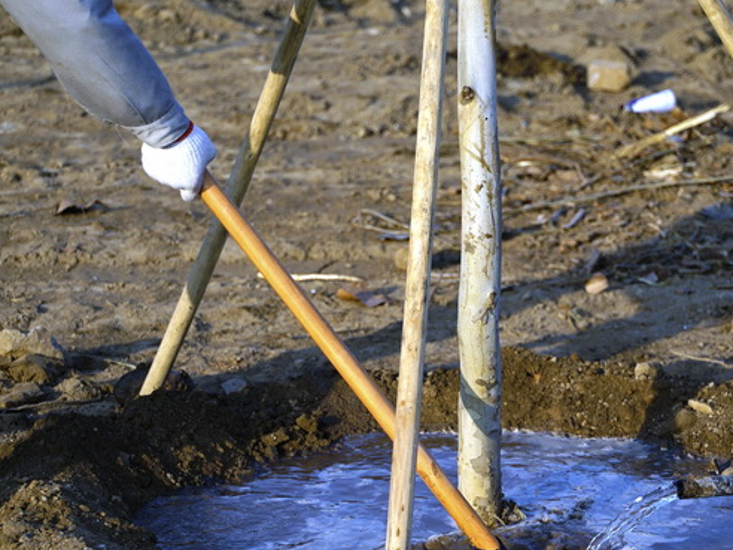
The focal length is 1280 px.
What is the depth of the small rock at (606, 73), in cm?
778.1
